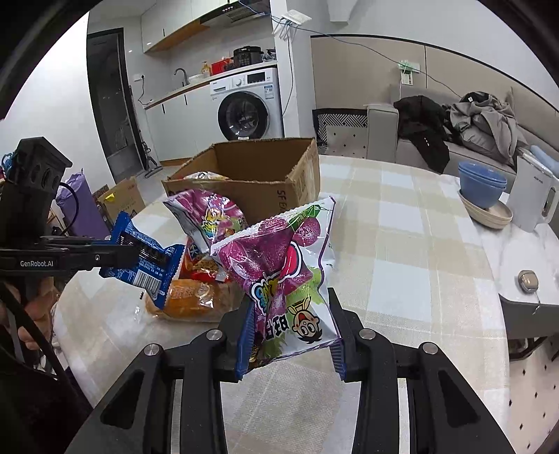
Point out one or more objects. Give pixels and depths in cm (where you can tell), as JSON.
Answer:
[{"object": "sofa", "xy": [418, 156], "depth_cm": 112.0}, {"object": "orange bun packet", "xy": [189, 297], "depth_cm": 20.1}, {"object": "blue packet", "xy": [143, 258], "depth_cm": 10.6}, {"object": "purple candy bag", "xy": [280, 279], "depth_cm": 10.6}, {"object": "white kettle", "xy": [531, 199]}]

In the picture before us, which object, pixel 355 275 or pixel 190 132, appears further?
pixel 190 132

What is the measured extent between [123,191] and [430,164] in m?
2.187

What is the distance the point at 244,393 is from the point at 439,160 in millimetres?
1477

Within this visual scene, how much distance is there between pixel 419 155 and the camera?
111.4 centimetres

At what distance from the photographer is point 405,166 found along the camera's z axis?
1.634 feet

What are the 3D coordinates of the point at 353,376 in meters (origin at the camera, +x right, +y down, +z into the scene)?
(0.023, 0.049, 0.064)

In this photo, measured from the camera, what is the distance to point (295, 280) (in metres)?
0.102

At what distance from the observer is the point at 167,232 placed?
0.365m

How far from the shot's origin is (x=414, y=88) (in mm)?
1297

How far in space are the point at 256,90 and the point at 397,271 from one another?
186.5 centimetres

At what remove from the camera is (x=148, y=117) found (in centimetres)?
206.4

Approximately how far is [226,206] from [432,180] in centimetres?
48.6

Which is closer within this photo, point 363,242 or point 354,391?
point 354,391

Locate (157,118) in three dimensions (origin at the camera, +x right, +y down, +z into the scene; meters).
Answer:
(-1.695, -1.594, 2.042)

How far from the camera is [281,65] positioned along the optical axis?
1335 mm

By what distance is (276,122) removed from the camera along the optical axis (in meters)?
1.714
